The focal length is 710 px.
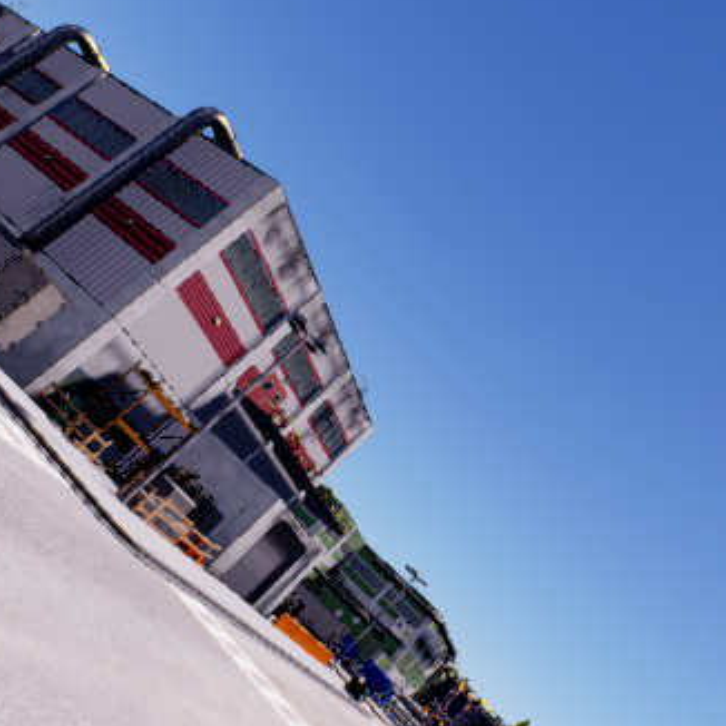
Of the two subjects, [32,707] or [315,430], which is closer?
[32,707]

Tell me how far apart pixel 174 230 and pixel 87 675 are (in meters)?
28.3

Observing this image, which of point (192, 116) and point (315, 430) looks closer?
point (192, 116)

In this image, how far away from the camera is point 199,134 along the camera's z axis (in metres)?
38.7

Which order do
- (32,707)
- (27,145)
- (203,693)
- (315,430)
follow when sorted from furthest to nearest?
(315,430), (27,145), (203,693), (32,707)

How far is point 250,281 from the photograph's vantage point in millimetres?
37659

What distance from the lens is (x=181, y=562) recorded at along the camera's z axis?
90.9 ft

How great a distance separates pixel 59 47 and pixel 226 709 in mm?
41690

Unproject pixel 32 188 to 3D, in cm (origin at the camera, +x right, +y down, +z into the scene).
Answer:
(-1724, -900, 3893)

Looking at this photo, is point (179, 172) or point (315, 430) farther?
point (315, 430)

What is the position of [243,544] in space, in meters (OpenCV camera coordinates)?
(-5.76, 8.95, 34.54)

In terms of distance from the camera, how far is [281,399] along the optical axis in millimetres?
44826

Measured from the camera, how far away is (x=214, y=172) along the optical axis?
36814mm

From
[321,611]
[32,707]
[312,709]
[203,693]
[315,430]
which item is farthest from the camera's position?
[321,611]

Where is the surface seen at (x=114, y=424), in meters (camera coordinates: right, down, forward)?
(-12.37, 3.19, 36.19)

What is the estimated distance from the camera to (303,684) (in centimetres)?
3152

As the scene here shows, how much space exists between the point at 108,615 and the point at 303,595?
66724 mm

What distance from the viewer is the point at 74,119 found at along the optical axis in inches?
1650

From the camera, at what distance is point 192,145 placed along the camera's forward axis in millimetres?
38351

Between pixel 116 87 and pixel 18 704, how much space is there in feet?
137

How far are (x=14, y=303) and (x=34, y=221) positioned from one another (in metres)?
15.0

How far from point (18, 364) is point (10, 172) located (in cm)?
1351

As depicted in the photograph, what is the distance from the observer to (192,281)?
3474cm
